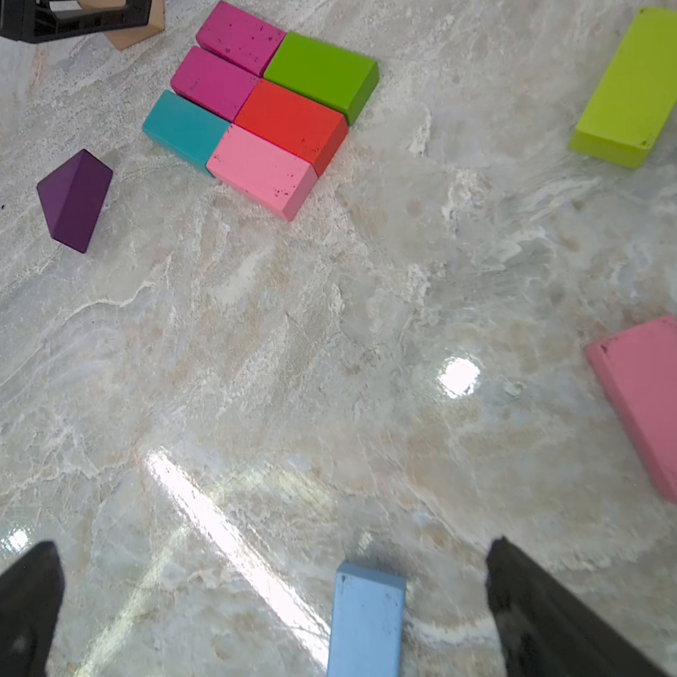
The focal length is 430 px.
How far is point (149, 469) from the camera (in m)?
0.245
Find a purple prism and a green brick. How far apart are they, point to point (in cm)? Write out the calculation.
Purple prism: at (73, 186), depth ≈ 27.5 cm
Green brick: at (662, 47), depth ≈ 18.5 cm
Difference across the image ≈ 29.6 cm
Depth difference = 27.5 - 18.5 = 9.0 cm
Total distance = √(difference across the image² + depth difference²) = √(29.6² + 9.0²) = 30.9 cm
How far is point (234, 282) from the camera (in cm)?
25.1
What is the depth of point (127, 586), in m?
0.235
